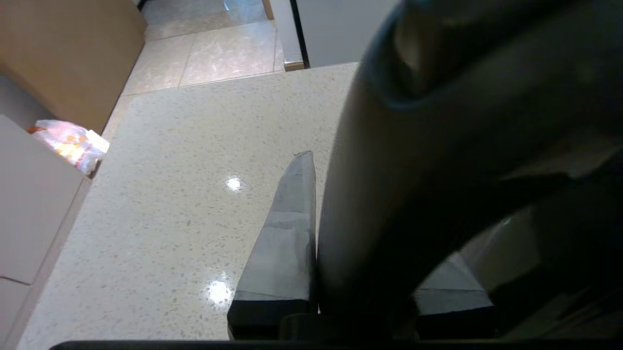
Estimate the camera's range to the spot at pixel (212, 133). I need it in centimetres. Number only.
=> 42.2
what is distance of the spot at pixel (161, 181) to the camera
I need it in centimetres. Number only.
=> 38.6
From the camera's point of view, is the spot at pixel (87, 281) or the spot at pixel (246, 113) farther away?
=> spot at pixel (246, 113)
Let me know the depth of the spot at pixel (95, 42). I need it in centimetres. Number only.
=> 205.1
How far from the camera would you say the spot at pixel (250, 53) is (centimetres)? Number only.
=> 224.0
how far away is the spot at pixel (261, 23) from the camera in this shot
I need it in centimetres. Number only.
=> 241.6
